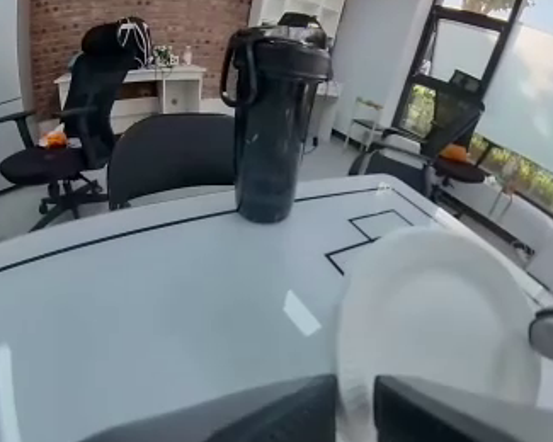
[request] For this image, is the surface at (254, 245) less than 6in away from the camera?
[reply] No.
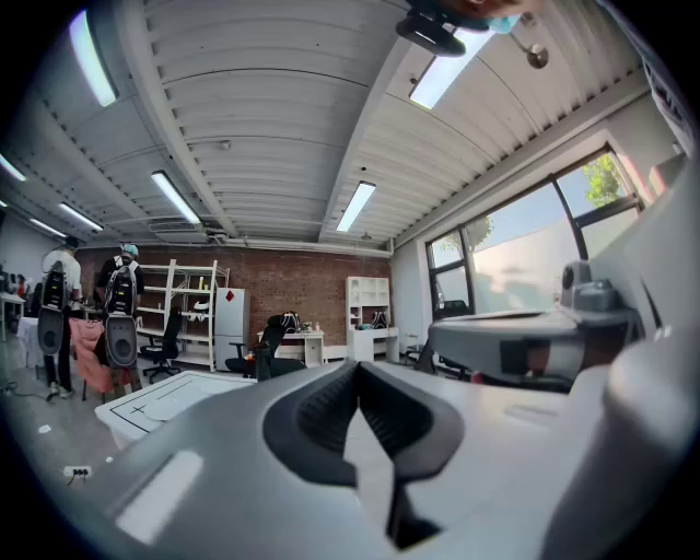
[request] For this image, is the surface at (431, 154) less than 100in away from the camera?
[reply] Yes.
